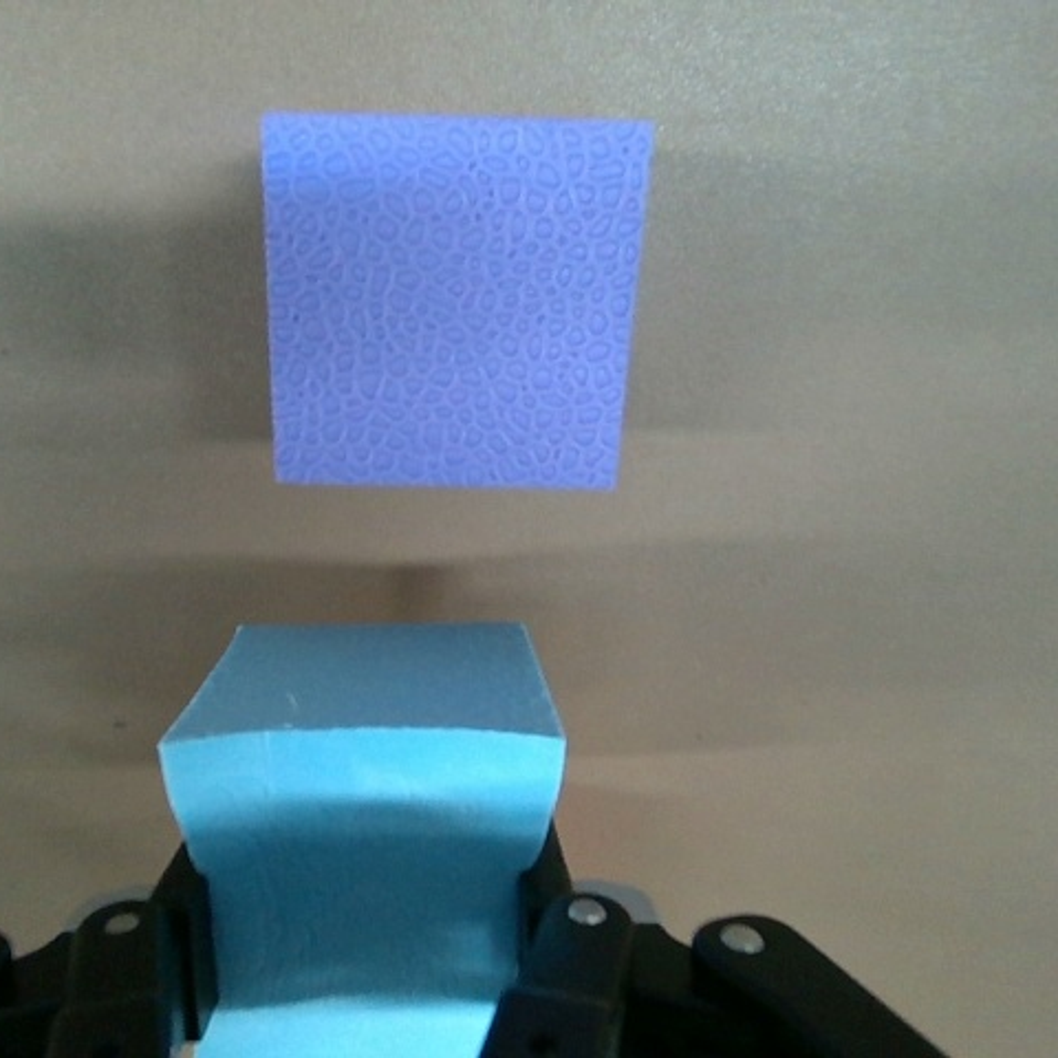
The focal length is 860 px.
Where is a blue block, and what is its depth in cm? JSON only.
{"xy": [362, 776], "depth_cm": 12.3}
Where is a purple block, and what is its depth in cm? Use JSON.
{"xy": [455, 254], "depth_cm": 13.7}
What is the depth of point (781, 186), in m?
0.187
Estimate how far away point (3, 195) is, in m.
0.190
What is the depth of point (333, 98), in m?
0.181
